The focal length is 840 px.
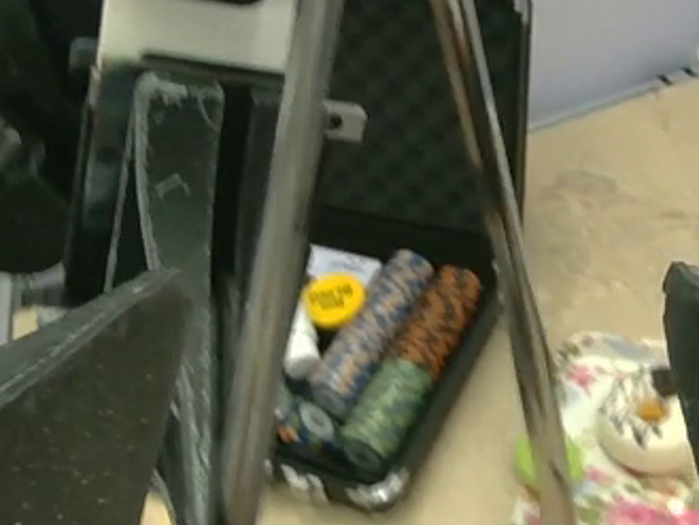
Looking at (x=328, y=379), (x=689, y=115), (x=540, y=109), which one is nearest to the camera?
(x=328, y=379)

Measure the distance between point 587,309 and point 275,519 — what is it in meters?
0.27

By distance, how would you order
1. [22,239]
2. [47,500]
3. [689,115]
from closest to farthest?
[47,500] → [22,239] → [689,115]

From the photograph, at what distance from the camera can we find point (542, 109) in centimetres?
83.6

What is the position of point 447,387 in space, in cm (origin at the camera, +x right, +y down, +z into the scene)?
(6.6, 8.3, 56.8)

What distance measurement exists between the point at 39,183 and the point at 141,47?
0.10m

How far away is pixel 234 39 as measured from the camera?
0.24 m

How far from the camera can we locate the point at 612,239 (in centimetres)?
67.5

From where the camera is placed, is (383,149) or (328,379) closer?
(328,379)

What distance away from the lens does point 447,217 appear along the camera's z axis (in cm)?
66.1

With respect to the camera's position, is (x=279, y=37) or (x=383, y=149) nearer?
(x=279, y=37)

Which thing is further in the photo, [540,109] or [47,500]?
[540,109]

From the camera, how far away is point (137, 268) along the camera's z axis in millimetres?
234

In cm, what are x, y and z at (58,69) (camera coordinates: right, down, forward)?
(-9.9, -6.6, 29.0)

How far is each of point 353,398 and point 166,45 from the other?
37.2 centimetres

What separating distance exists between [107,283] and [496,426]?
0.38 metres

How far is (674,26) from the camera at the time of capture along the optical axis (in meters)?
0.85

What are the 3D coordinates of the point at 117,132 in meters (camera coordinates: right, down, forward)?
(-0.062, -0.035, 0.230)

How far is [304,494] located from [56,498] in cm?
45.2

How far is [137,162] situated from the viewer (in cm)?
22.2

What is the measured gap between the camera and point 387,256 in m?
0.67

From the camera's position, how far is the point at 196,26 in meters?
0.23

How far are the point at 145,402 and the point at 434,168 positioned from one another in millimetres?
532
